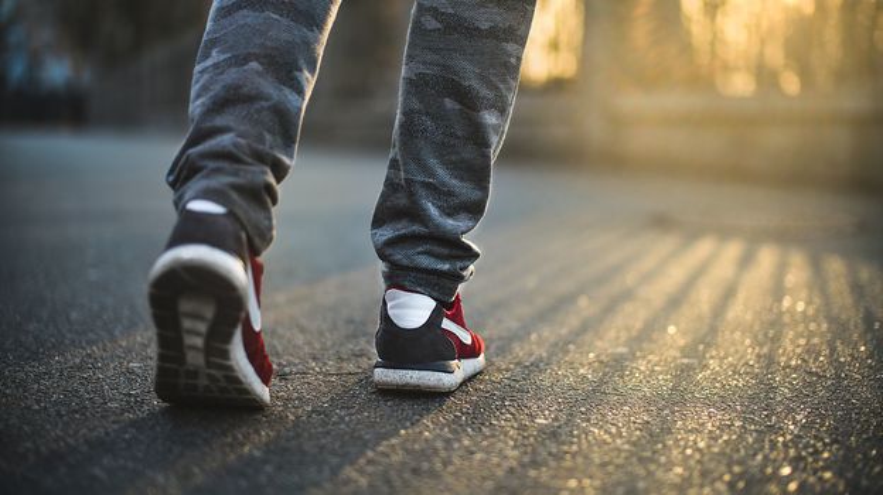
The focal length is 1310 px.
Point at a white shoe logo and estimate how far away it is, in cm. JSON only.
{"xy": [252, 299], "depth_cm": 130.5}
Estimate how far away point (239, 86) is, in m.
1.284
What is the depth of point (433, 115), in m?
1.421
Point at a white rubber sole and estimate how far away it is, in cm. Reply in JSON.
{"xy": [203, 328], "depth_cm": 122.0}
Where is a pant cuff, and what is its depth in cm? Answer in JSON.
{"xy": [238, 210], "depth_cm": 124.1}
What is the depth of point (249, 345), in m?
1.289
